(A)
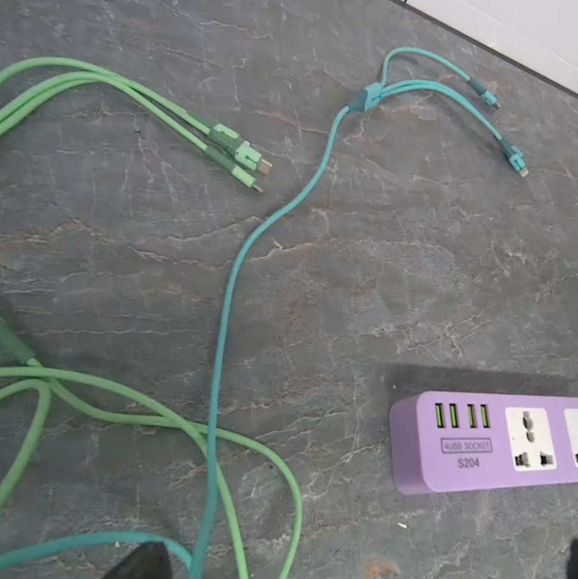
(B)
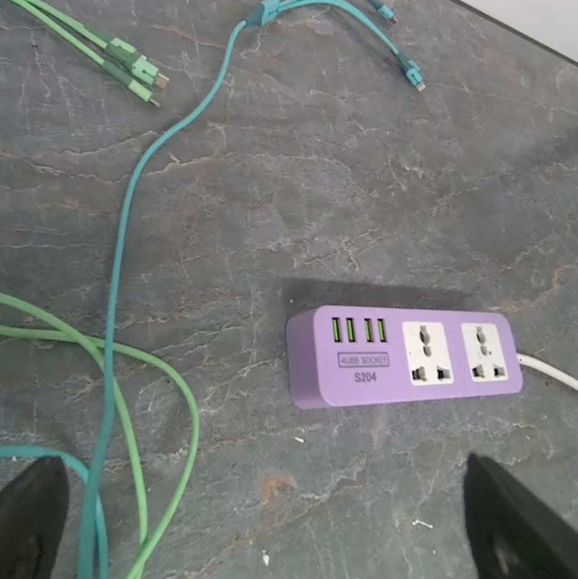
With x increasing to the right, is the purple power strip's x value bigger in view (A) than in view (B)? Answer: yes
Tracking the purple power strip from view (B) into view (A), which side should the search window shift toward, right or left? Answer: right
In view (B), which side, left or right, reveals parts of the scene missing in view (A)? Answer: right
